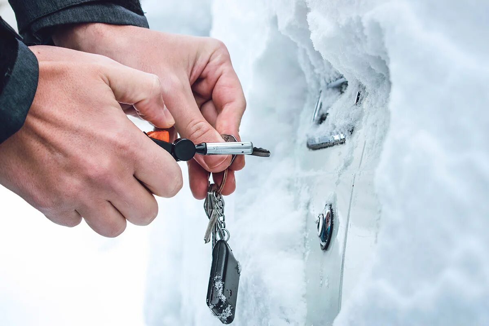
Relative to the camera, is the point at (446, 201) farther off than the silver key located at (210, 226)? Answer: nope
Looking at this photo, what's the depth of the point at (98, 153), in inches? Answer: It's roughly 12.7 in from the lens.
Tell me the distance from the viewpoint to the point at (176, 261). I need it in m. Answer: 0.519 m from the camera.
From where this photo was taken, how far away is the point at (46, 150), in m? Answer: Looks like 0.320 m.
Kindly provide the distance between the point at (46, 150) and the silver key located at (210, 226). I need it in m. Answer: Close to 0.120 m.
